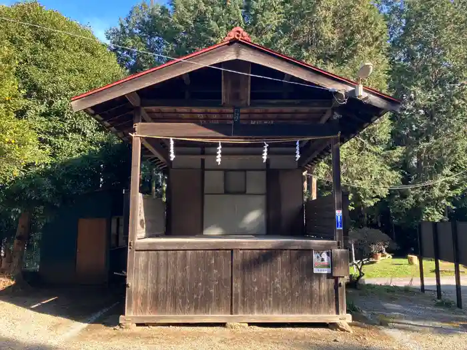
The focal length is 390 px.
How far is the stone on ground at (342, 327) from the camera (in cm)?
636.1
